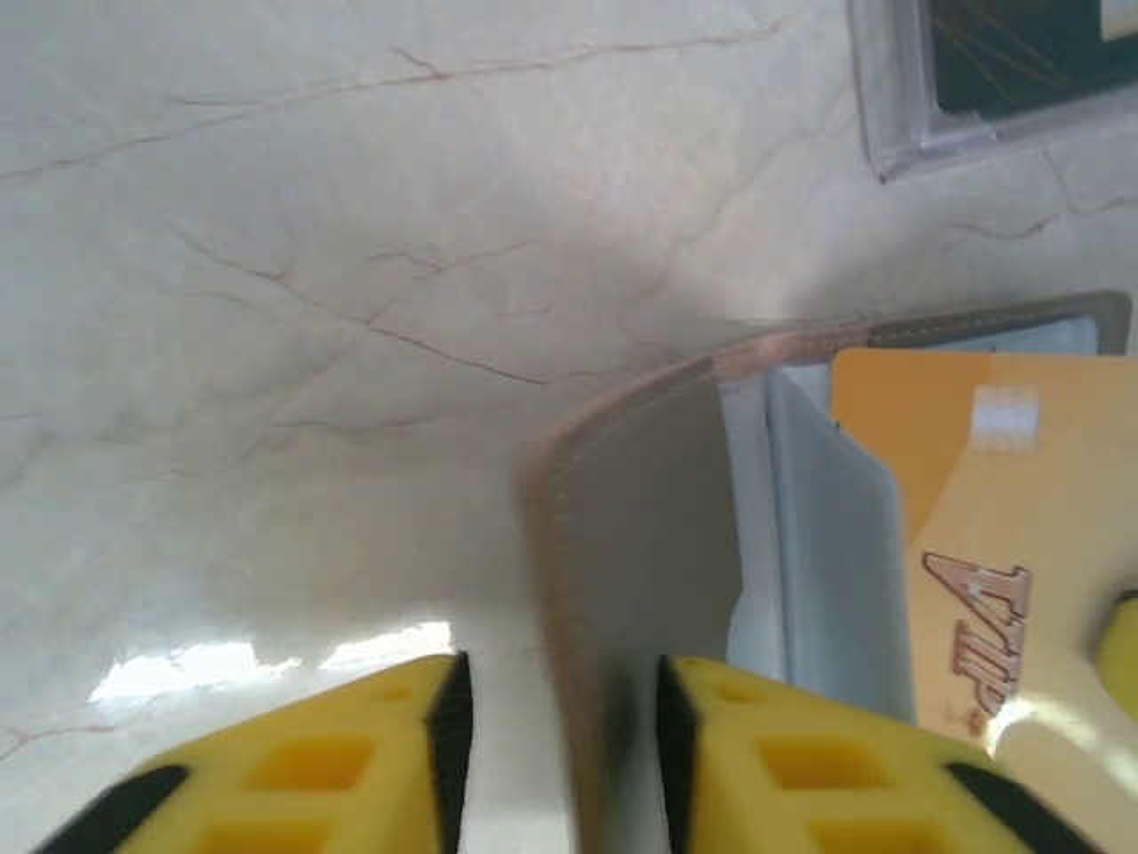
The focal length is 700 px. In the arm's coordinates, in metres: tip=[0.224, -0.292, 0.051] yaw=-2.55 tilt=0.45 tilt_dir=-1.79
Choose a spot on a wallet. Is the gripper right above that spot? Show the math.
Wallet: at (641, 536)
Where the gripper would land: (564, 693)
Offset right in the image ≈ 0.017 m
Offset up in the image ≈ 0.015 m
Image right, in the arm's axes = (cos(yaw), sin(yaw)) = (cos(-2.55), sin(-2.55)) = (-0.830, -0.558)
Image up, in the arm's axes = (-sin(yaw), cos(yaw)) = (0.558, -0.830)
Move = offset right * image right + offset up * image up = 0.017 * (-0.830, -0.558) + 0.015 * (0.558, -0.830) = (-0.006, -0.022) m
Goal = tip + move = (0.224, -0.292) + (-0.006, -0.022) = (0.218, -0.314) m
Distance to move = sqrt((-0.006)^2 + (-0.022)^2) = 0.023 m
Lined up (within 0.02 m)? 0.023 >= 0.02, so no
